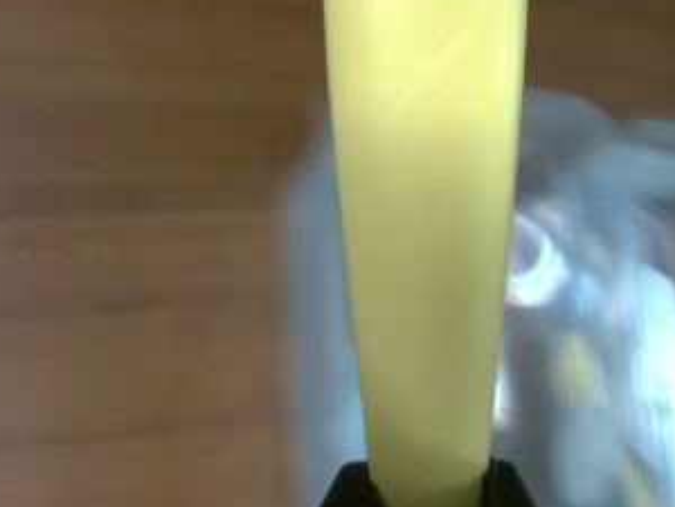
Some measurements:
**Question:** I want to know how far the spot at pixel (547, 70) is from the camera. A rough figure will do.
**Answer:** 17 inches

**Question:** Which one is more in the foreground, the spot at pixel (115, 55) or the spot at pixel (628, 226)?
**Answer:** The spot at pixel (115, 55)

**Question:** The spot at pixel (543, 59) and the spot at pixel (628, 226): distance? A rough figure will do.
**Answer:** 4 inches

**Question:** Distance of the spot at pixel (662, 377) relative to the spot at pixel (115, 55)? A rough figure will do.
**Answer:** 13 inches

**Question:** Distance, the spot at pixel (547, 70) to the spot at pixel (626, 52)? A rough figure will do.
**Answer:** 3 inches

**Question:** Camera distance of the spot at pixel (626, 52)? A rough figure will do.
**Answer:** 18 inches

